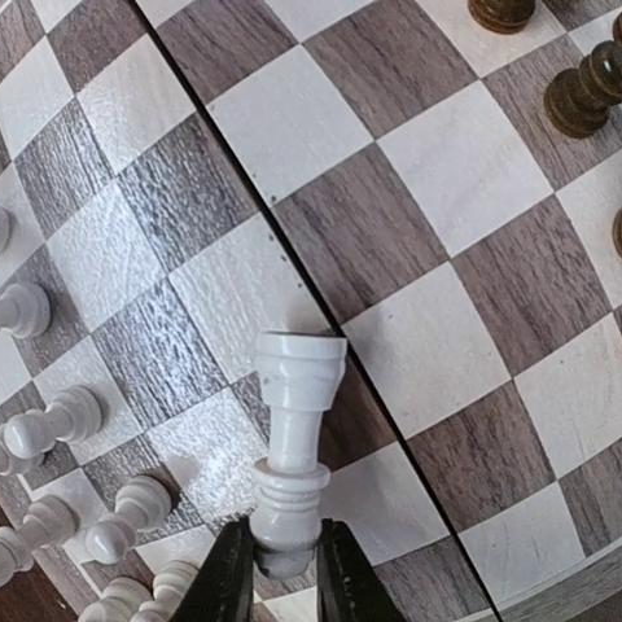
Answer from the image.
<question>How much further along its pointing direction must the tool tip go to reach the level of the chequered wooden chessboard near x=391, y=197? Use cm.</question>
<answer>3.1 cm.</answer>
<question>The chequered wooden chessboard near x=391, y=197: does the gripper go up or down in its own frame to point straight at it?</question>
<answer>Up.</answer>
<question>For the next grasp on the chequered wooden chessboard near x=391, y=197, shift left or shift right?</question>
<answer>Right.</answer>
